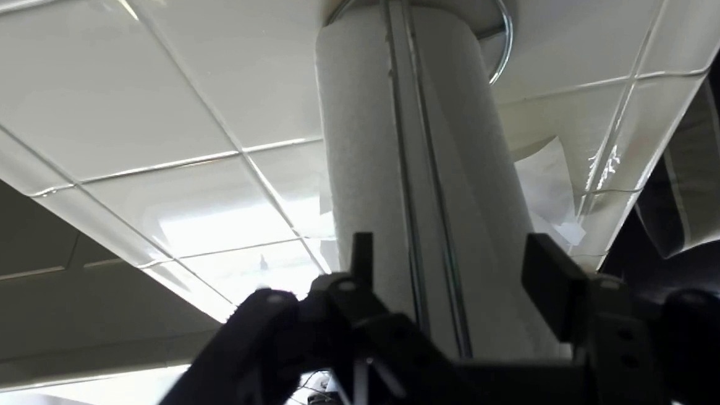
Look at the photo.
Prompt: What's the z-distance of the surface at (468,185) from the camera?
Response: around 0.207 meters

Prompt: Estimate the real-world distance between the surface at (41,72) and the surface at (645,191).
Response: around 0.920 meters

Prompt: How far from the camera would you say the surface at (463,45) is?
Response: around 0.259 meters

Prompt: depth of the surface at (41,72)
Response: around 0.302 meters

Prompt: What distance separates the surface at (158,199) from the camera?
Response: around 0.429 meters

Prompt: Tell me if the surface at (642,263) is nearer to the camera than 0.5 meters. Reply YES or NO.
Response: NO

